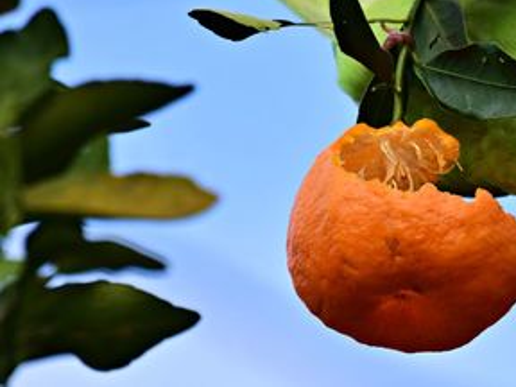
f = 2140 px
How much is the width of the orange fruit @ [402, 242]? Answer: The real-world width of the orange fruit @ [402, 242] is close to 67 mm.
